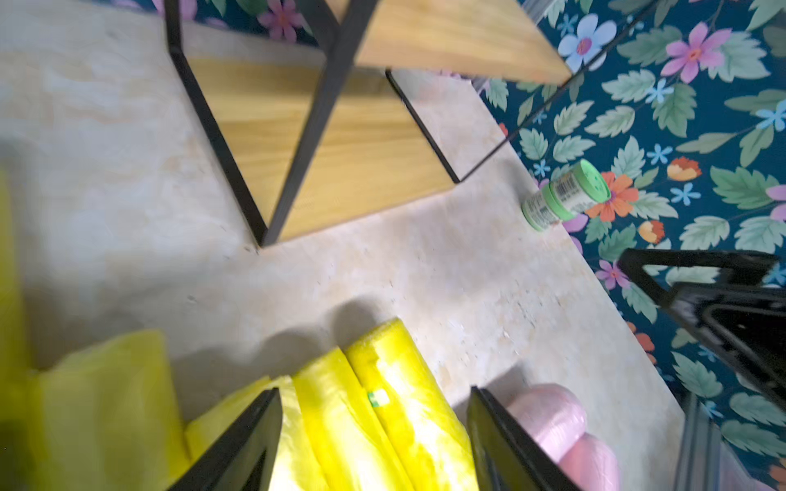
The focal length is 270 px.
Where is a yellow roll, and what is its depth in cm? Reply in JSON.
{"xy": [427, 433], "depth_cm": 17.2}
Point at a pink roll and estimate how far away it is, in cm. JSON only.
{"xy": [547, 410], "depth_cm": 24.9}
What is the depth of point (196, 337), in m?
0.186
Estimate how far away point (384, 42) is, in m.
0.119
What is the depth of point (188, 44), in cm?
28.1
